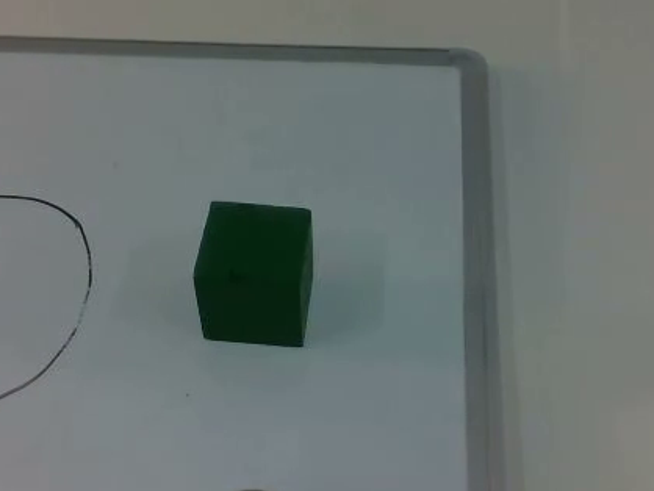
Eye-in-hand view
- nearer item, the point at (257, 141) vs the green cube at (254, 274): The green cube at (254, 274).
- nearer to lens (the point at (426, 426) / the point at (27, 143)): The point at (426, 426).
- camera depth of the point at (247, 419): 0.438 m.
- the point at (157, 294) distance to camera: 0.492 m.
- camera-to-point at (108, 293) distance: 0.493 m.
